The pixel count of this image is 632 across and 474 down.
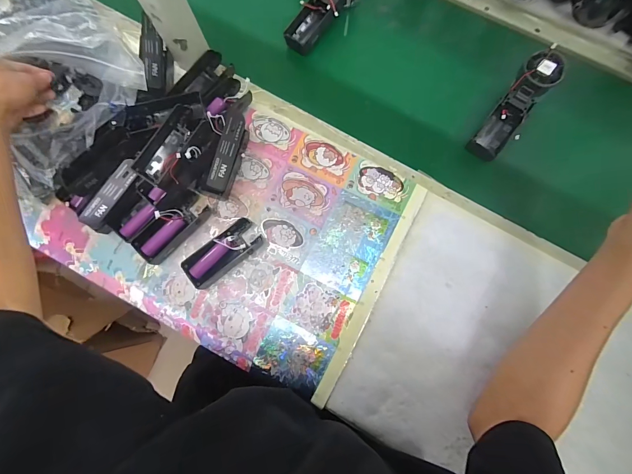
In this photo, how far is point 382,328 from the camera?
1.362 feet

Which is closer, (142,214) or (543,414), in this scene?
(543,414)

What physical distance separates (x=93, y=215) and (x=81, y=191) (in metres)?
0.040

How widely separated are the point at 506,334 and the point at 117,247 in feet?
1.754

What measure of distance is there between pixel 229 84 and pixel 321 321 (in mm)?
369

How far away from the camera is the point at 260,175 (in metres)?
0.456

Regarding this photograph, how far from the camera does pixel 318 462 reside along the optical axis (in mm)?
230

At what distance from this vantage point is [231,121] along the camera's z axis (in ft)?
1.328

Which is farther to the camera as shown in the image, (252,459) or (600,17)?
(600,17)

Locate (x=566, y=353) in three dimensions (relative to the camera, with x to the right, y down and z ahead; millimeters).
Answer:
(254, 119, 317)

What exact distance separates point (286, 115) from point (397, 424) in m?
0.455

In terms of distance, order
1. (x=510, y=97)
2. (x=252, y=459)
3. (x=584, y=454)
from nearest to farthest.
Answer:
(x=252, y=459) → (x=584, y=454) → (x=510, y=97)

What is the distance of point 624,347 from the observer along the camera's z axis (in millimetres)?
386

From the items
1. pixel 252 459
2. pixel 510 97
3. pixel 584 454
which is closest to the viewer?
pixel 252 459

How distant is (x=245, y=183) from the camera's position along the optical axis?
1.493ft

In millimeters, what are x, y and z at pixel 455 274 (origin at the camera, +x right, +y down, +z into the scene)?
(187, 51, 419)

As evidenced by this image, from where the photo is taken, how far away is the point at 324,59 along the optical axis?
0.542m

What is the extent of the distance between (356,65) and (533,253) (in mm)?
405

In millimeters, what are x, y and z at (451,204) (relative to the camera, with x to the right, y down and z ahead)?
(190, -45, 438)

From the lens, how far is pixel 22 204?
461mm

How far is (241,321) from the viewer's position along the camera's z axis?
16.61 inches

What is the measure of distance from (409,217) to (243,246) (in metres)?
0.231

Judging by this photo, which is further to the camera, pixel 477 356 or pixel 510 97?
pixel 510 97
